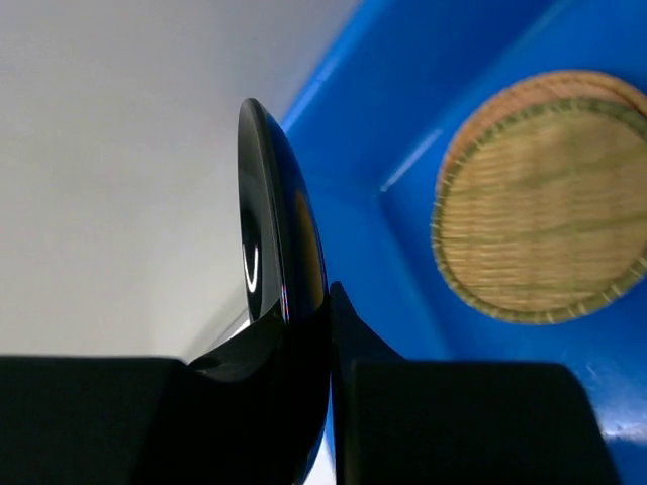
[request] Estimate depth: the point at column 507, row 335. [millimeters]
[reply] 331 millimeters
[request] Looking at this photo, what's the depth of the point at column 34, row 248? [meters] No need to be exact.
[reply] 0.44 meters
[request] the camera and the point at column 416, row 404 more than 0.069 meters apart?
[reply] no
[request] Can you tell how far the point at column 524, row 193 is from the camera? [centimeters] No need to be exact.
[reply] 31 centimeters
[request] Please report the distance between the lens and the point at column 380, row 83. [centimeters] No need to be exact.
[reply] 37 centimeters
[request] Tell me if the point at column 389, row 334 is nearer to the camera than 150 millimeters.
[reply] no
